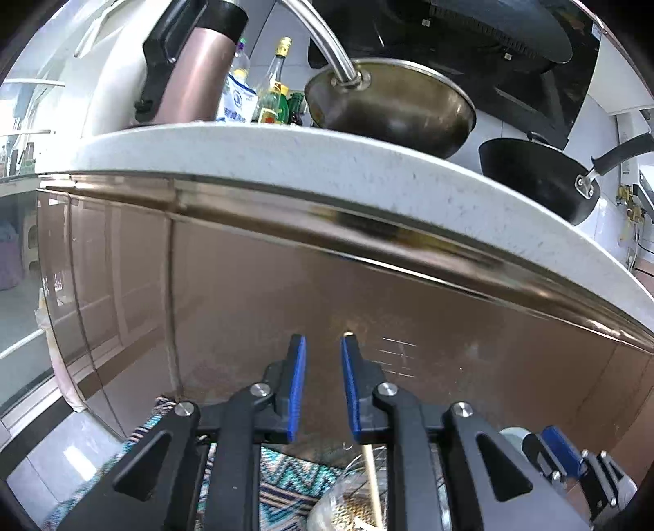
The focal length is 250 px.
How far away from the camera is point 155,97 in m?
0.200

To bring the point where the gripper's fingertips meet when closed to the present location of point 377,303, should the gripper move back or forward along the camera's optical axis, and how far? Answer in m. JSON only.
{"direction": "forward", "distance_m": 0.048}

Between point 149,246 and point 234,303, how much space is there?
110 millimetres

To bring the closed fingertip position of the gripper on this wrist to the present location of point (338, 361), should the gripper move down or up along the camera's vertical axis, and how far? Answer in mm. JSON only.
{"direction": "down", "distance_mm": 36}

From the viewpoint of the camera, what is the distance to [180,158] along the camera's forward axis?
0.551ft

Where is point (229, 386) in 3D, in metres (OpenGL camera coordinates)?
(-0.100, -0.118, -0.234)

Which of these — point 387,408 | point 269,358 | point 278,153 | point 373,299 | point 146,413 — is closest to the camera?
point 387,408

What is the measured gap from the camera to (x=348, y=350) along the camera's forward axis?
0.105 meters

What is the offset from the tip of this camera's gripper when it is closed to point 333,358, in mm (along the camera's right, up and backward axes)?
(8, -33, -68)

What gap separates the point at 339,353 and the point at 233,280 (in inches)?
4.11

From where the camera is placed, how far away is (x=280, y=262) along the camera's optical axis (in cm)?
18.3

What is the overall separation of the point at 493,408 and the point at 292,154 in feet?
0.979

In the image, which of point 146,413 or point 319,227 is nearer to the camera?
point 319,227

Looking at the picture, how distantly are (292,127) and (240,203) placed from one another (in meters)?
0.067

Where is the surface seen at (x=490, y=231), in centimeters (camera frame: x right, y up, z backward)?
(11.6, 3.0, -14.4)

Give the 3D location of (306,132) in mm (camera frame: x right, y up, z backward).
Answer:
(-12, 96, -149)

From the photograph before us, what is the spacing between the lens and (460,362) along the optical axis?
0.593ft

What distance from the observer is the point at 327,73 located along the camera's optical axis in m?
0.284

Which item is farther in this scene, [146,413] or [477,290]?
[146,413]

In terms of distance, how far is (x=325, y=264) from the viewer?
177 millimetres

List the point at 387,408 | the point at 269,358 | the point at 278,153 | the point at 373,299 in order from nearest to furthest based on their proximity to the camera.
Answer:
the point at 387,408
the point at 278,153
the point at 373,299
the point at 269,358

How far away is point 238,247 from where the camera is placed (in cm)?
18.6

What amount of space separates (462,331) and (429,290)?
4.8 centimetres

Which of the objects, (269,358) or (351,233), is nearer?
(351,233)

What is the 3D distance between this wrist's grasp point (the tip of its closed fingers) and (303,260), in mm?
68

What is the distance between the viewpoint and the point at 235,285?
0.196 m

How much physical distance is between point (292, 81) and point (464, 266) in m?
0.791
